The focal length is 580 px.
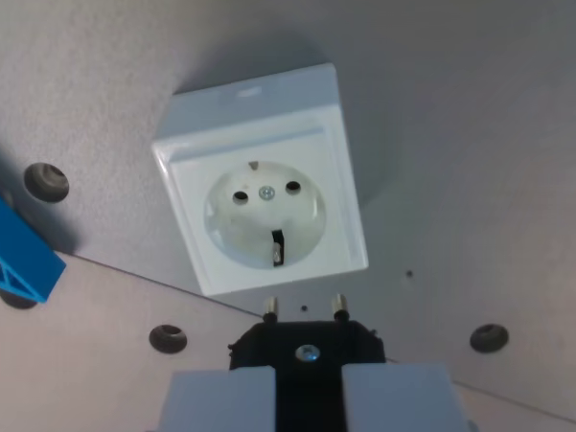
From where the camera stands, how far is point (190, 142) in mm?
182

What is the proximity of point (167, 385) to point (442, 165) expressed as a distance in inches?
6.71

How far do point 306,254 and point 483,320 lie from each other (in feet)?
0.39

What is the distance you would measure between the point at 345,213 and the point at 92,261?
0.420ft

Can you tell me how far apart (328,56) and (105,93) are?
8.4cm

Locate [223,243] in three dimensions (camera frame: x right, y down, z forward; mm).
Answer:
(-22, 9, 199)

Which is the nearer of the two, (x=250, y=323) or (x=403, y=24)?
(x=403, y=24)

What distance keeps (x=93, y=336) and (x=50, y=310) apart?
0.075 ft

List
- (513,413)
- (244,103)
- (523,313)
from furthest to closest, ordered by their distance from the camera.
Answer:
(513,413) > (523,313) > (244,103)

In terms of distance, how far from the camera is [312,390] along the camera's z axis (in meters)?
0.11

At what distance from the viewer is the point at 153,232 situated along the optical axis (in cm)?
25.3

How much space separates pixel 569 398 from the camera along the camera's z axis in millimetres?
299

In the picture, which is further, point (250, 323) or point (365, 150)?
point (250, 323)

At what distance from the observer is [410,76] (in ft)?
0.72

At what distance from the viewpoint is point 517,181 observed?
239 millimetres

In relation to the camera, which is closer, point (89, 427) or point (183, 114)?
point (183, 114)

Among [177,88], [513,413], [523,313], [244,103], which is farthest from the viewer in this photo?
[513,413]

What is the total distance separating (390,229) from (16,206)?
15.6 cm

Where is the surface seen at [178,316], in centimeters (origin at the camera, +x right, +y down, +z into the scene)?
(-5.0, 4.6, 27.5)

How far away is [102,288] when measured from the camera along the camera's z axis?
26.8cm

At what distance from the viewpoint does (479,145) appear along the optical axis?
0.23 m

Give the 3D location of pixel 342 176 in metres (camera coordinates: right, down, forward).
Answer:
(0.017, -0.012, 0.186)

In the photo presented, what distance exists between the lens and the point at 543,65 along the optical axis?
21.7 centimetres
